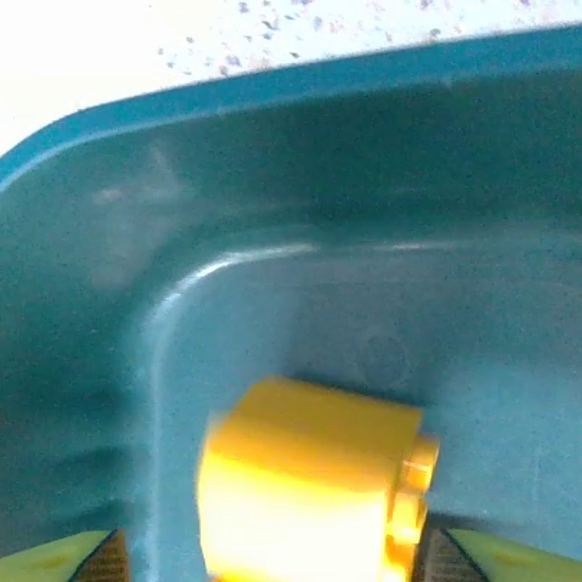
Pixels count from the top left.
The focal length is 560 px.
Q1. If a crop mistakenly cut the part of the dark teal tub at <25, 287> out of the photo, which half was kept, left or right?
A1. right

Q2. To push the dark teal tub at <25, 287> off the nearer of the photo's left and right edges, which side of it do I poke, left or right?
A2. right

